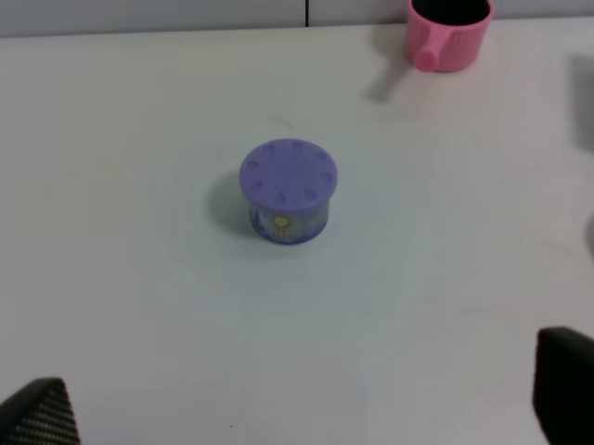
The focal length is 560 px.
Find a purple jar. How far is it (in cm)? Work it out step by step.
Location: (289, 190)
Opposite edges: (288, 138), (288, 244)
Size in pixels = 244 - 138 = 106 px
Actual size ≈ 7.9 cm
Depth = focal length * actual size / size in pixels = 560 * 7.9 / 106 = 41.7 cm
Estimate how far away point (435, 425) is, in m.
0.334
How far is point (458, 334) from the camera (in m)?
0.373
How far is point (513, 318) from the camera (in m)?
0.381
